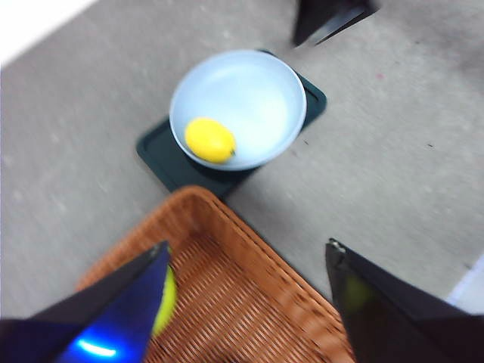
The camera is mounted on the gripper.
Considering only the image's vertical axis, the way the brown wicker basket seen at 246,309 lies from the black tray seen at 159,149 is down.
In the image, the black tray seen at 159,149 is, relative to the brown wicker basket seen at 246,309, on the left.
As seen in the photo, from the lemon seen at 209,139 the gripper is off to the right.
